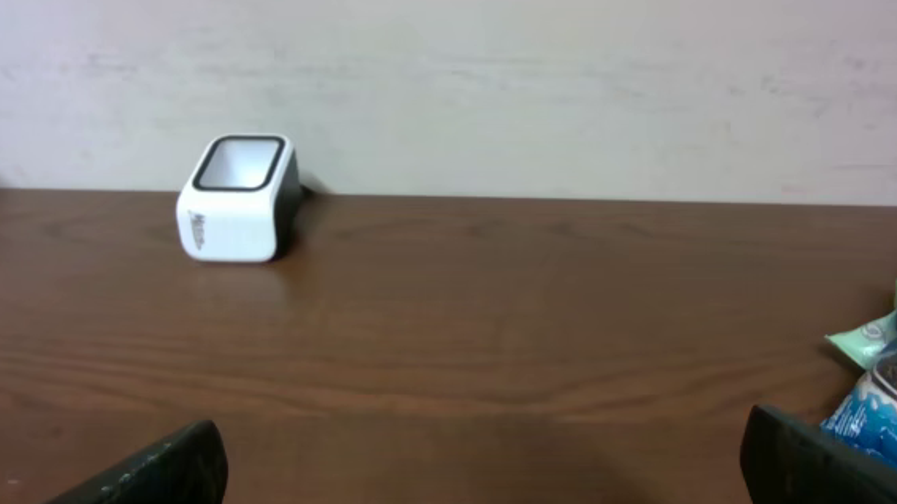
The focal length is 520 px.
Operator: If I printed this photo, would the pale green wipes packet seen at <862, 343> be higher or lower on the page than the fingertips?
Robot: Higher
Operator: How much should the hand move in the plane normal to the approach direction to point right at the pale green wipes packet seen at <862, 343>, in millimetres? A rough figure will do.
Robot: 266 mm right, then 118 mm down
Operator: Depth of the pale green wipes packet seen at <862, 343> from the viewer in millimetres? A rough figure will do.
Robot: Roughly 349 mm
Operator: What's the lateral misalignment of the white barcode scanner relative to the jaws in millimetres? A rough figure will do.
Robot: 207 mm left
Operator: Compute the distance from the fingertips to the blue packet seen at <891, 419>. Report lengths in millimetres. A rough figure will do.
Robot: Roughly 303 mm
